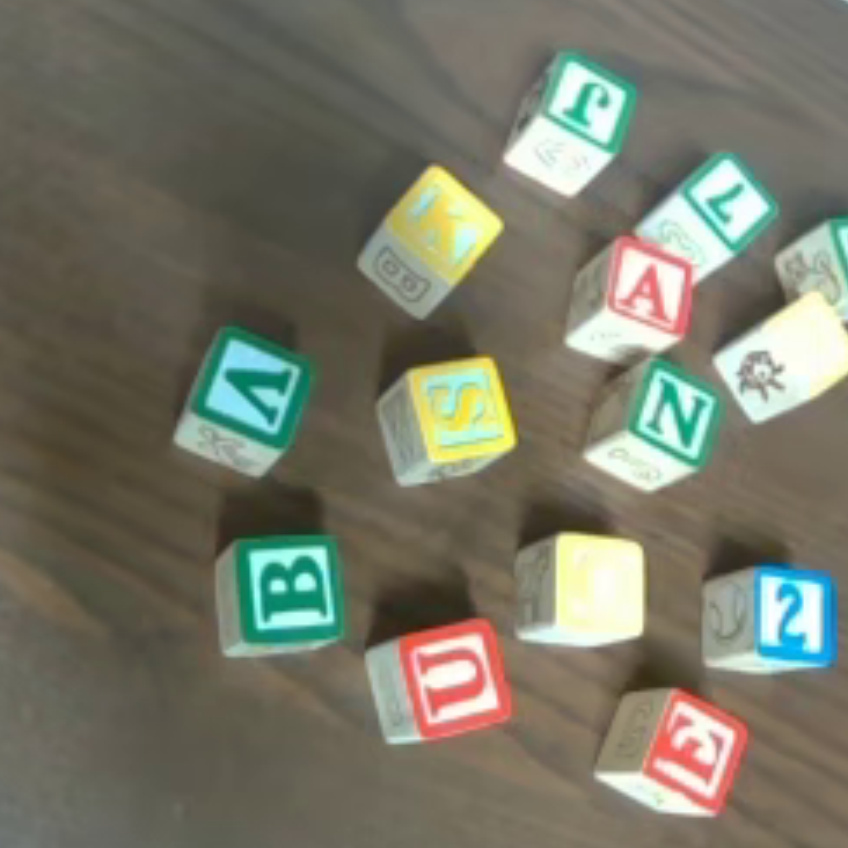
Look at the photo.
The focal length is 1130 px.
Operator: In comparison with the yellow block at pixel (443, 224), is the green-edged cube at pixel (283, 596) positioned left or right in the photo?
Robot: left
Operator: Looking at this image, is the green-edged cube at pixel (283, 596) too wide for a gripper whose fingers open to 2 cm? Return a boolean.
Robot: true
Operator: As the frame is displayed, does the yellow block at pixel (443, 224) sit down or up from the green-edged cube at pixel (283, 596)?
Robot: up
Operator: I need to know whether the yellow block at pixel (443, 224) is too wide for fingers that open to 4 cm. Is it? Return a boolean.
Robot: false
